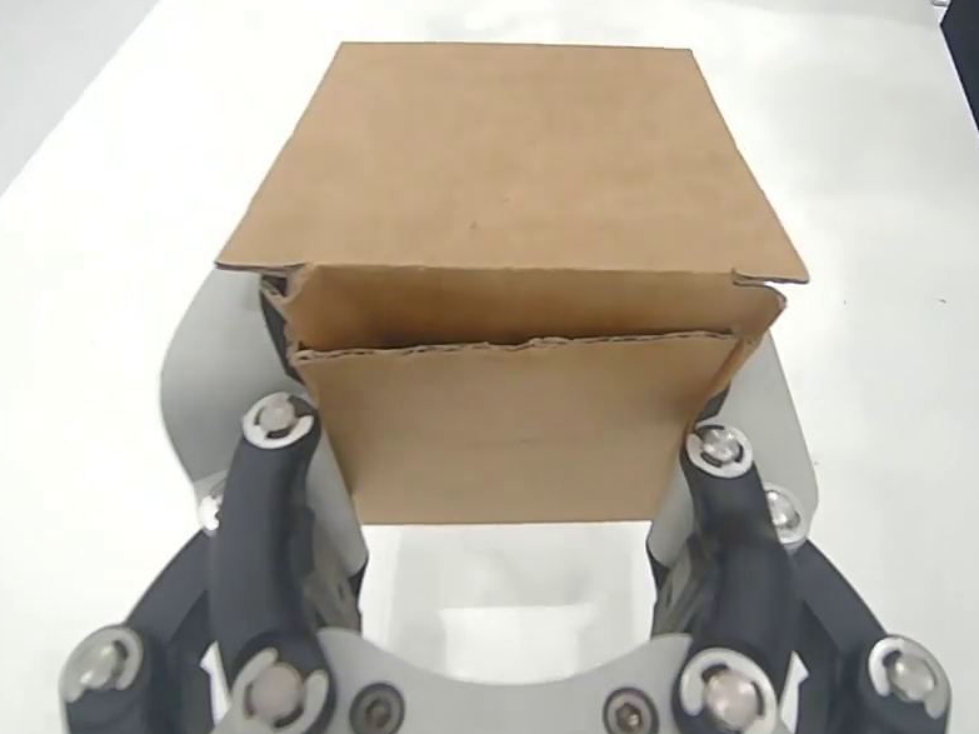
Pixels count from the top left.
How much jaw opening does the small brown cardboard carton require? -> 73 mm.
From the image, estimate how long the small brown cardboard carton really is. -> 104 mm.
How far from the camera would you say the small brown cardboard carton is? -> 83 mm.
